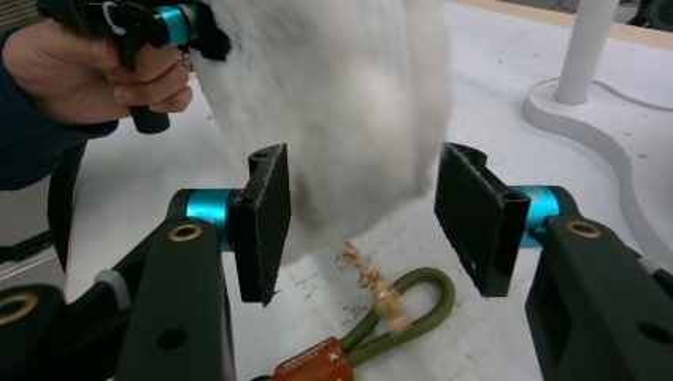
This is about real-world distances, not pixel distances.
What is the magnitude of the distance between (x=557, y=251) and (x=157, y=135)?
1.314 feet

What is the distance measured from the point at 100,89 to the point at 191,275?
23.5cm

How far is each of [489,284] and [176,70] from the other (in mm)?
220

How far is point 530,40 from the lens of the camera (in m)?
0.352

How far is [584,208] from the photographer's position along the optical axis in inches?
7.85

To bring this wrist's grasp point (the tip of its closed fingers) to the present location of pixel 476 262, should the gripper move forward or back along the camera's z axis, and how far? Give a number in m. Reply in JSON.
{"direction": "back", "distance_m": 0.025}

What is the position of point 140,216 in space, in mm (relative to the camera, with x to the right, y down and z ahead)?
(-161, 22, 283)

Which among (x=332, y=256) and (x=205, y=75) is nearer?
(x=205, y=75)

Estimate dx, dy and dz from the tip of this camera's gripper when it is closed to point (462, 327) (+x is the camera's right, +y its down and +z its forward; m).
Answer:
(0.053, 0.061, 0.055)

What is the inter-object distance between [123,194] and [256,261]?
0.293 metres

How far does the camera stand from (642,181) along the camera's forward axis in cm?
18.8

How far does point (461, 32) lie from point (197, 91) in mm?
325

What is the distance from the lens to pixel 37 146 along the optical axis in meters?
0.240

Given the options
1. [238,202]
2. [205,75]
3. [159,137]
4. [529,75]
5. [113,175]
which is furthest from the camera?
[159,137]

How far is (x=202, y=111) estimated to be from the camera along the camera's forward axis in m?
0.393

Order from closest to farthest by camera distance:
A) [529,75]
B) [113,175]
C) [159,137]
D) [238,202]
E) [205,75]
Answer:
[238,202] < [205,75] < [529,75] < [113,175] < [159,137]

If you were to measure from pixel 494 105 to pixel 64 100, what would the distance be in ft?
1.054

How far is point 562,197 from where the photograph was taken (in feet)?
0.271

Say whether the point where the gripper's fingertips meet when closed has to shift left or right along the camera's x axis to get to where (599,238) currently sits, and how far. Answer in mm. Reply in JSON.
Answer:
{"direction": "right", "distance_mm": 44}

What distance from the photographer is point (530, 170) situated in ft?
0.750

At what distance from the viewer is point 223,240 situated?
3.15 inches

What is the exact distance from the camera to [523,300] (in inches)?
6.69

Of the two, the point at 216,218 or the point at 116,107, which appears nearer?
the point at 216,218

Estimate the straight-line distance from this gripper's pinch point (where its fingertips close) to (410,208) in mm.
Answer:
123

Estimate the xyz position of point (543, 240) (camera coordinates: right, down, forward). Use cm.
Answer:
(4.5, 1.1, 7.5)

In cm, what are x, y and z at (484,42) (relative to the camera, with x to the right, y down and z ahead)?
(16.1, -16.1, 37.2)

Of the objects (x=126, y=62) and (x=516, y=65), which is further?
(x=516, y=65)
